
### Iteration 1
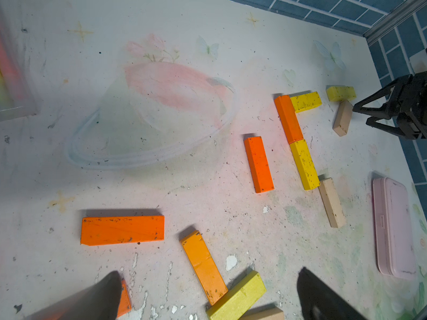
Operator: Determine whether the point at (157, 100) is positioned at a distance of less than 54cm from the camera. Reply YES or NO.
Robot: YES.
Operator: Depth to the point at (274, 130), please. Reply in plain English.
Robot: Maybe 35.1cm.

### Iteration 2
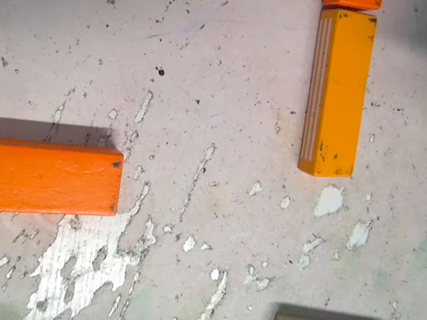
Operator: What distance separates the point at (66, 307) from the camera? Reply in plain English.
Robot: Roughly 21.2cm.
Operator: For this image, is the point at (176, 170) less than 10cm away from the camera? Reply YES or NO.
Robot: NO.
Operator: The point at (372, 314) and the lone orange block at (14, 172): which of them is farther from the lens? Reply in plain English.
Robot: I think the point at (372, 314).

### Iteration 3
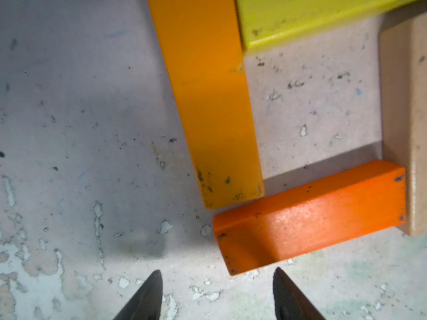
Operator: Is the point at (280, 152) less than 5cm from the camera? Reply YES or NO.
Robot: NO.
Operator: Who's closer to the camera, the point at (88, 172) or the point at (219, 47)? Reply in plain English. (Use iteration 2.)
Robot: The point at (88, 172) is closer.
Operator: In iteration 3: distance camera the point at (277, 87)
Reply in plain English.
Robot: Somewhere near 7.9cm.
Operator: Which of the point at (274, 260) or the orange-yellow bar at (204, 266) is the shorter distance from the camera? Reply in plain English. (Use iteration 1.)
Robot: The orange-yellow bar at (204, 266) sits closer.
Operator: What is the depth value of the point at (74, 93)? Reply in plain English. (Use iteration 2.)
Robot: Estimated at 18.8cm.
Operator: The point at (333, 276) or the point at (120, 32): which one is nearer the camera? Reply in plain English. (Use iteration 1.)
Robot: Should be the point at (120, 32).
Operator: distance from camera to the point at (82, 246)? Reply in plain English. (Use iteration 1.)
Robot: About 19.6cm.
